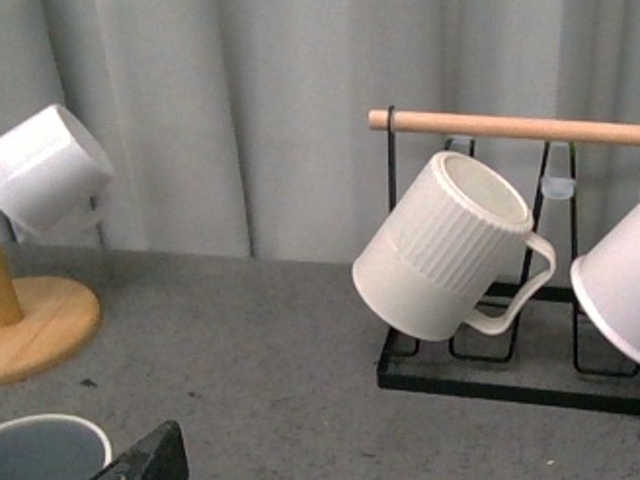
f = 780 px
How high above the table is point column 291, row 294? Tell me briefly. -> Relative to the table, the height of point column 291, row 294 is 0.0 cm.
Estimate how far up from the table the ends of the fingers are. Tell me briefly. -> To bring its tips level with the table, the hand must descend 28.1 cm.
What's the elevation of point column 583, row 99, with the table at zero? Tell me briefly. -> Measured up from the table, point column 583, row 99 is at 15.1 cm.
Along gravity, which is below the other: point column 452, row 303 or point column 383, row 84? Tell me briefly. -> Of point column 452, row 303 and point column 383, row 84, point column 452, row 303 is lower.
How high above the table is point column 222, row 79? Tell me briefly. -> Point column 222, row 79 is 16.1 cm above the table.
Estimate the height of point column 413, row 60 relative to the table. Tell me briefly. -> Point column 413, row 60 is 18.2 cm above the table.
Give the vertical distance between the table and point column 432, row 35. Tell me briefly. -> Point column 432, row 35 is 19.9 cm above the table.
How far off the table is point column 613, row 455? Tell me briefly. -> Relative to the table, the height of point column 613, row 455 is 0.0 cm.
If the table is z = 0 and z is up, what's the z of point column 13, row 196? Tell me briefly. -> Point column 13, row 196 is 12.7 cm above the table.
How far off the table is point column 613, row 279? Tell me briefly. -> Measured up from the table, point column 613, row 279 is at 10.9 cm.
